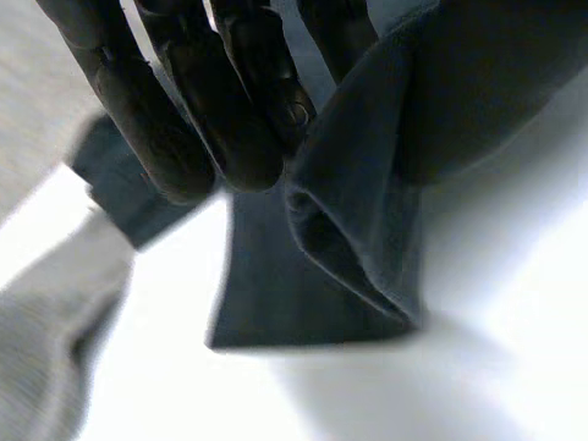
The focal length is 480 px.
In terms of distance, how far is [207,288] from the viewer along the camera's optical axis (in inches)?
12.25

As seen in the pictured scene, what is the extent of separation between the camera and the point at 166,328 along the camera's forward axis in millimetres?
304

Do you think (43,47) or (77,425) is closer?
(77,425)

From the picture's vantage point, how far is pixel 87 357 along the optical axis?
12.39 inches

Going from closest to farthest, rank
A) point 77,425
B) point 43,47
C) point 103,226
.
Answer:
point 77,425 < point 103,226 < point 43,47

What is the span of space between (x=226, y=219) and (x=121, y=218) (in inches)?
4.23

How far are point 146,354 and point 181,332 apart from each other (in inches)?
0.98

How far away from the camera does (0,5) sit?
22.32 inches

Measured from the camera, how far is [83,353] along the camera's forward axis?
319 millimetres

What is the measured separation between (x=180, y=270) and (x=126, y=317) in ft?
0.152

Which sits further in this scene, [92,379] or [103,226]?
[103,226]

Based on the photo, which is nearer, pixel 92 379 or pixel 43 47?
pixel 92 379

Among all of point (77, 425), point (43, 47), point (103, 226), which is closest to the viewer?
point (77, 425)

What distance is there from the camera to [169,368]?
0.281m

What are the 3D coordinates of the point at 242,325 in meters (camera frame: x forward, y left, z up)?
(0.278, 0.029, -0.060)

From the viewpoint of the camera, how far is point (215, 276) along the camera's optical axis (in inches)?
12.39

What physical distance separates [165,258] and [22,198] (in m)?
0.395

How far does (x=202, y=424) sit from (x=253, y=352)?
43 millimetres

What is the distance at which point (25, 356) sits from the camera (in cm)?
30.7

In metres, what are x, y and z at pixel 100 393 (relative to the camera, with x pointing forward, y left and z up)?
(0.289, 0.114, -0.102)

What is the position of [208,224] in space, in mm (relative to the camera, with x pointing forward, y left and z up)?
(351, 62, -2)

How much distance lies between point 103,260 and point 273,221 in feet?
0.500

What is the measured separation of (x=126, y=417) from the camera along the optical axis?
0.271 m
